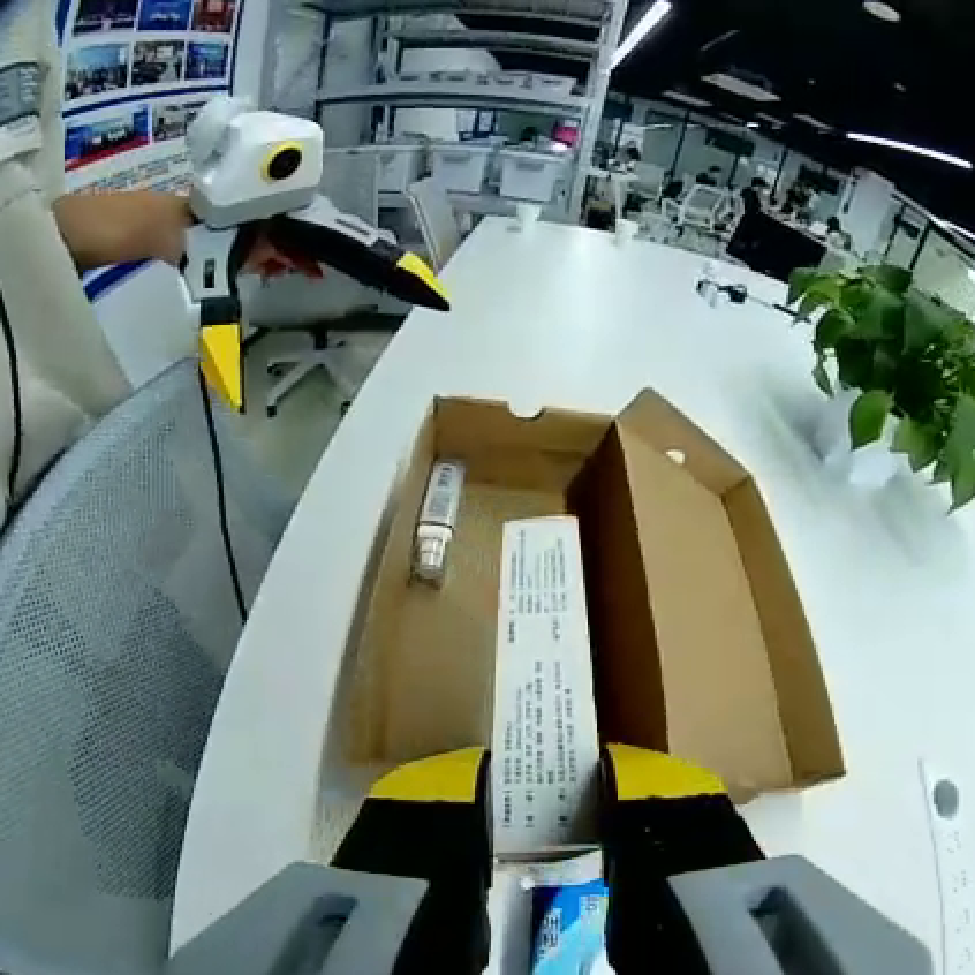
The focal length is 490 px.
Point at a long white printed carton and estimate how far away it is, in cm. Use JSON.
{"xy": [545, 676], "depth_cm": 13.1}
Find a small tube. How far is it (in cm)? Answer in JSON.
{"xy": [434, 519], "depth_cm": 36.4}
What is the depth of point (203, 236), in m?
0.188
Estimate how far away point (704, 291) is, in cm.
101.5
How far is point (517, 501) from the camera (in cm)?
43.5
